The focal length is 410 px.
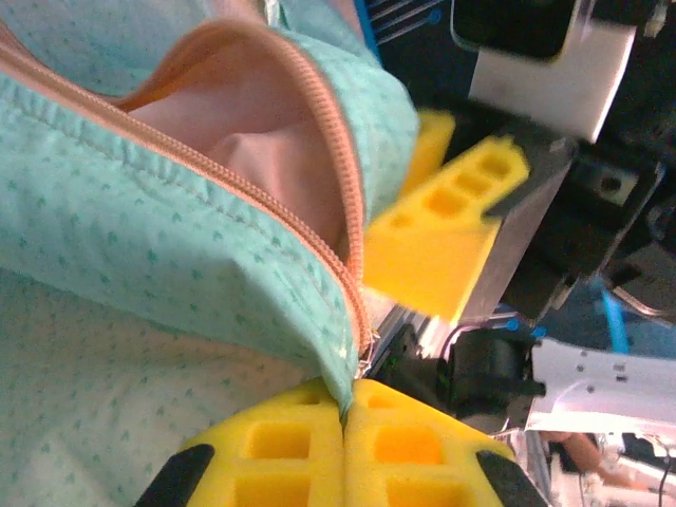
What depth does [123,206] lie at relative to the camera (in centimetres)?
8.3

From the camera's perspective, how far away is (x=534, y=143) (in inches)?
5.02

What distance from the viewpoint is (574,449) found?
1122mm

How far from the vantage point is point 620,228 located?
0.14 m

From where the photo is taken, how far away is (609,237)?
0.452ft

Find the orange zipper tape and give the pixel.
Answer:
(352,182)

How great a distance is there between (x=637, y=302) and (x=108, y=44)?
318mm

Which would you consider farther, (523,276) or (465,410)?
(465,410)

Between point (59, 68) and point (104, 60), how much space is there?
0.086 ft

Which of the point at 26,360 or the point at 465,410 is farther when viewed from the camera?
the point at 465,410

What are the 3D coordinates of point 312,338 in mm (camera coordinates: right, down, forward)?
(-5, 17, 80)

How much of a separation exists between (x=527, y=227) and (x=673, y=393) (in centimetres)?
31.0

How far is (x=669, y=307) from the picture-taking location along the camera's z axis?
0.694ft

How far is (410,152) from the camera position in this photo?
12.2 centimetres

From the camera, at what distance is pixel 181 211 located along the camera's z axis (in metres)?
0.08

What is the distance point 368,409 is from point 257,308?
2.9 centimetres

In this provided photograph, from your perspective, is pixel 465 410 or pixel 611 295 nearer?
pixel 611 295

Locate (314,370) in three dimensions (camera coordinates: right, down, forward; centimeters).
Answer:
(-0.5, 2.5, 8.7)
